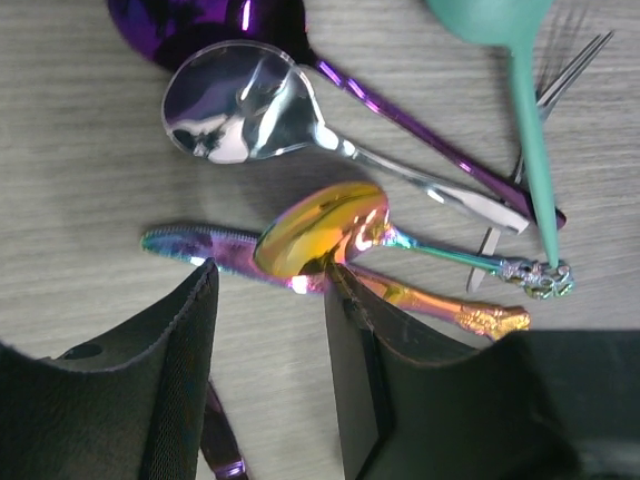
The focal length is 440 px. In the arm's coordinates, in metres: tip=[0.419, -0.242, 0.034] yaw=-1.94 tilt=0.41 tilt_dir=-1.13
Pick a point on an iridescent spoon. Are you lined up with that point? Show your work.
Iridescent spoon: at (178, 0)
Where the gripper would land: (275, 268)
Gap right in the picture ≈ -0.022 m
Gap up in the picture ≈ 0.085 m
Picture right, in the arm's axes = (cos(yaw), sin(yaw)) = (cos(-1.94), sin(-1.94)) = (-0.361, -0.933)
Picture up, in the arm's axes = (-sin(yaw), cos(yaw)) = (0.933, -0.361)
Move = gap right · picture right + gap up · picture up = -0.022 · (-0.361, -0.933) + 0.085 · (0.933, -0.361) = (0.087, -0.010) m
New position = tip + move = (0.419, -0.242) + (0.087, -0.010) = (0.506, -0.252) m
Distance to move = √(0.087² + (-0.010)²) = 0.088 m
Lined up (within 0.02 m)? 0.088 ≥ 0.02, so no
